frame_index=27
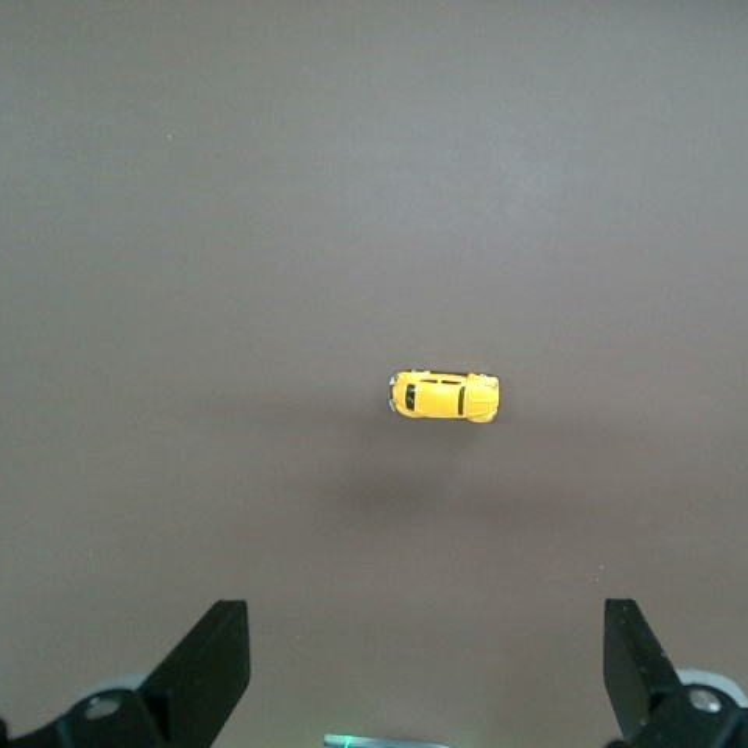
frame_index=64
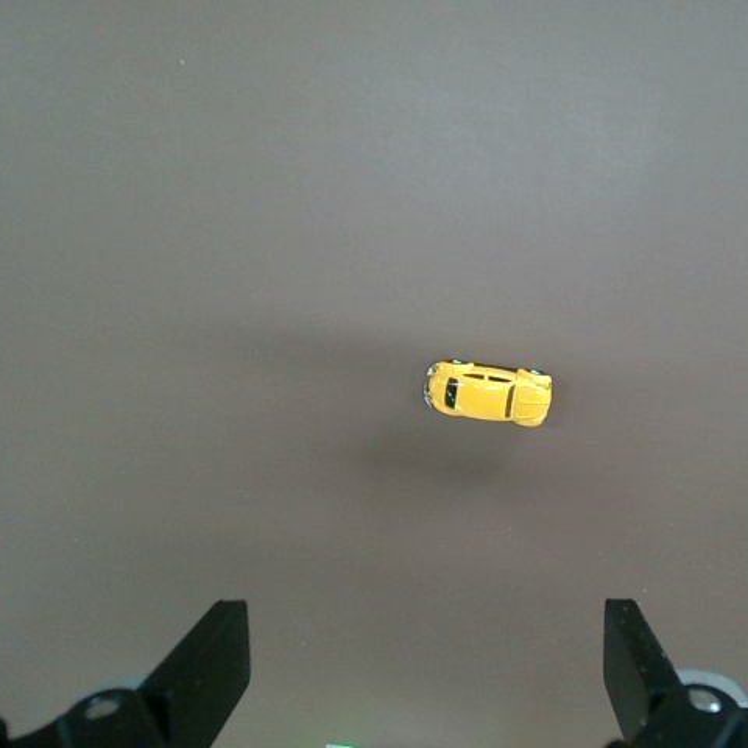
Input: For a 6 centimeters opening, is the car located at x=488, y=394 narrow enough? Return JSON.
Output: {"estimate": true}
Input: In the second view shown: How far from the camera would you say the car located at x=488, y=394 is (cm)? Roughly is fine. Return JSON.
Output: {"estimate_cm": 50}
